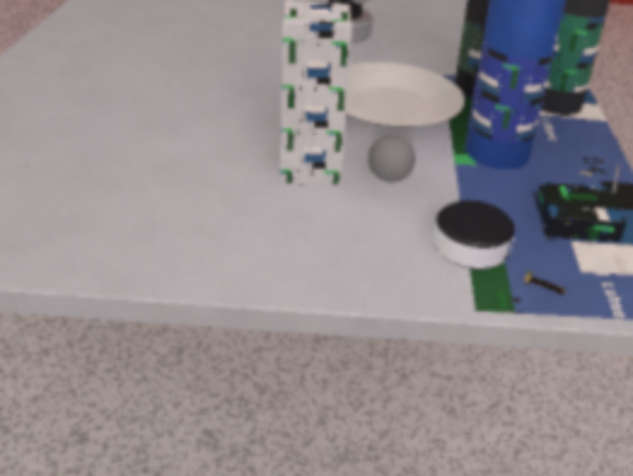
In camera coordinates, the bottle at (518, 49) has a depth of 0.82 metres.
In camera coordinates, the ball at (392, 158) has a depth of 0.85 metres.
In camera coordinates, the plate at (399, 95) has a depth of 1.07 metres.
